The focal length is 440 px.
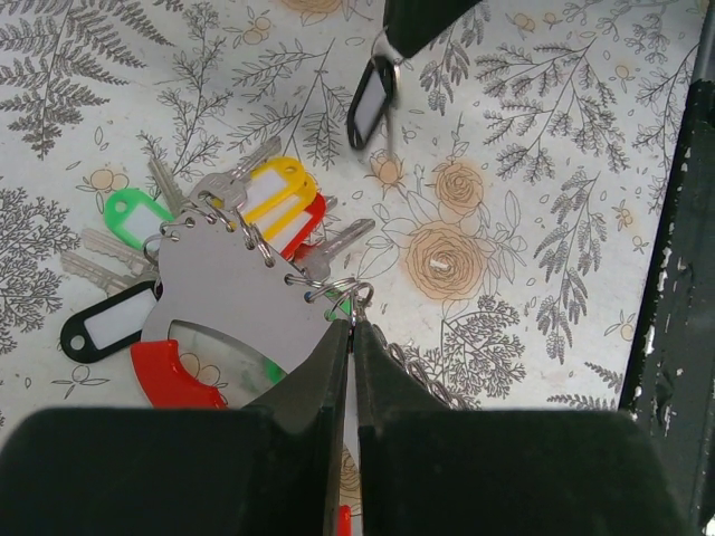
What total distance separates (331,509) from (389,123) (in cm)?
19.7

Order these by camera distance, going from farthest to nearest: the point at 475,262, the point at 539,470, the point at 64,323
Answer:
the point at 475,262 → the point at 64,323 → the point at 539,470

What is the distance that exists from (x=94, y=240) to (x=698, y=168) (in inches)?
12.78

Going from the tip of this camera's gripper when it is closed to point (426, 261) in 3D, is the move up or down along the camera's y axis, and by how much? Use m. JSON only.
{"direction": "up", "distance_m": 0.024}

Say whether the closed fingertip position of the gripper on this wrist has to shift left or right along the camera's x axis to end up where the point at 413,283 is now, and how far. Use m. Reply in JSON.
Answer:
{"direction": "right", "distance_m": 0.029}

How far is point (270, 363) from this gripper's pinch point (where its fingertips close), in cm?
5.7

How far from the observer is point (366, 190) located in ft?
0.706

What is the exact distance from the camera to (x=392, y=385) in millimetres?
90

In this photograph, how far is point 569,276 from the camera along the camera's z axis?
0.223 m

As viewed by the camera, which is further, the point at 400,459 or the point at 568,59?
the point at 568,59

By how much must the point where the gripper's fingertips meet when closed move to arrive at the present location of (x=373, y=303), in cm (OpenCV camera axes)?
(1.0, -0.5, 5.4)

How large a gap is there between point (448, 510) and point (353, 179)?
196 millimetres

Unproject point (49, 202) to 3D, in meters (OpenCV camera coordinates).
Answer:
(-0.136, -0.031, 0.189)

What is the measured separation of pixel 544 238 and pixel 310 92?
0.143 metres

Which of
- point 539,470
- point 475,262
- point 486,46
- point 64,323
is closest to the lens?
point 539,470

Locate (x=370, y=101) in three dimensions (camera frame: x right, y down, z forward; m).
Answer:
(0.004, -0.068, 0.172)

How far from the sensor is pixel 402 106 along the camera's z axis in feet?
0.752

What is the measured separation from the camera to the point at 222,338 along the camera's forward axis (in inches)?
7.39

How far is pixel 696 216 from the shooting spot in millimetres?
244

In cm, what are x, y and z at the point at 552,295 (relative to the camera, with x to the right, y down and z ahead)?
(9.7, 1.1, 21.9)

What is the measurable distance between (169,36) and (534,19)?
0.682 feet

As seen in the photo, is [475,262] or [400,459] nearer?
[400,459]

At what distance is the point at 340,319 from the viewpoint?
0.474 feet

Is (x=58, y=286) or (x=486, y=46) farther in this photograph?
(x=486, y=46)

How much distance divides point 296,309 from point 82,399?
3.86 inches

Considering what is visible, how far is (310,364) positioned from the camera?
0.102 metres

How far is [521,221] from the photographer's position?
22.6 centimetres
